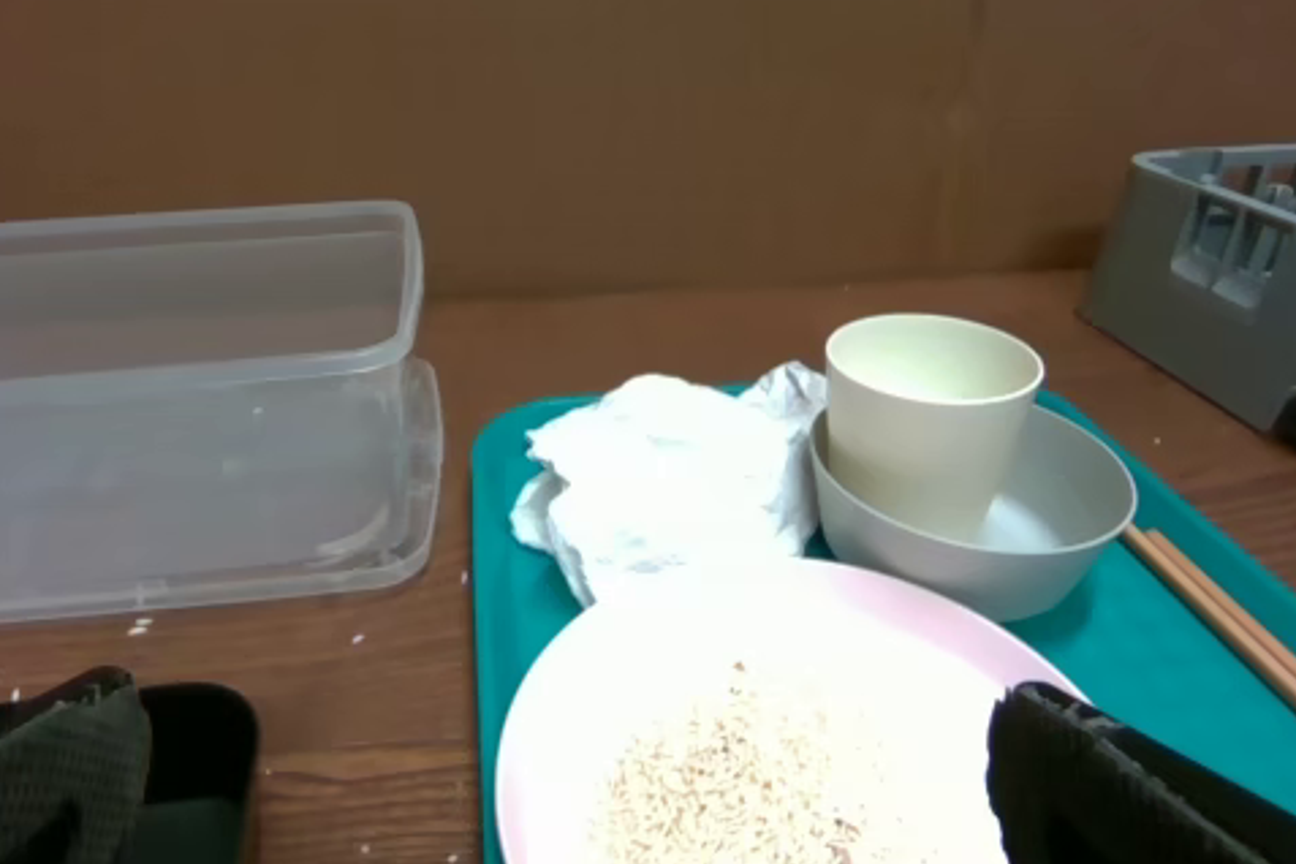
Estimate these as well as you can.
What width must the gripper clear to close on the cup (millimeters)? Answer in a sentence. -> My estimate is 69 mm.
How far off is the napkin at x=669, y=487 from whoever took this picture (millimeters)? Tell me briefly. -> Estimated at 360 mm.
